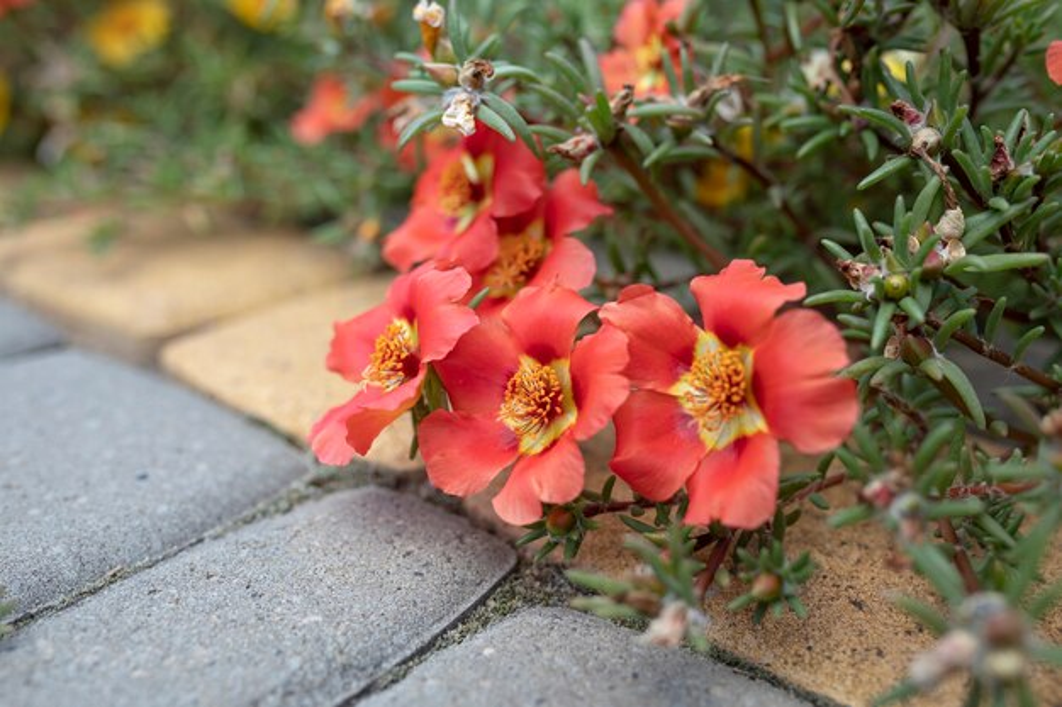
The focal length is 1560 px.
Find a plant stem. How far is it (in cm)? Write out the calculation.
Position in the image: (665, 207)
Edge pixels: (611, 144), (721, 268)
Span in pixels = √((721 - 611)² + (268 - 144)²) = 166 px
Real span ≈ 3.3 cm
Distance = focal length · real span / span in pixels = 1560 · 3.3 / 166 = 31.0 cm
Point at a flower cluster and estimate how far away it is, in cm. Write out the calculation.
Position in the image: (567, 373)
Edge pixels: (343, 322), (847, 429)
Span in pixels = √((847 - 343)² + (429 - 322)²) = 515 px
Real span ≈ 9.1 cm
Distance = focal length · real span / span in pixels = 1560 · 9.1 / 515 = 27.6 cm
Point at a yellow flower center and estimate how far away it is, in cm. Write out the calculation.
Position in the image: (720, 392)
Edge pixels: (706, 333), (730, 443)
Span in pixels = √((730 - 706)² + (443 - 333)²) = 113 px
Real span ≈ 1.9 cm
Distance = focal length · real span / span in pixels = 1560 · 1.9 / 113 = 26.2 cm
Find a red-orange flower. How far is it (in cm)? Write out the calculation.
Position in the image: (726, 394)
Edge pixels: (686, 519), (774, 278)
Span in pixels = √((774 - 686)² + (519 - 278)²) = 257 px
Real span ≈ 4.3 cm
Distance = focal length · real span / span in pixels = 1560 · 4.3 / 257 = 26.1 cm
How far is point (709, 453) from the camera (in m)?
0.262
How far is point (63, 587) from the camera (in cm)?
27.7
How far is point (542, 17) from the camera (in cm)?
37.2
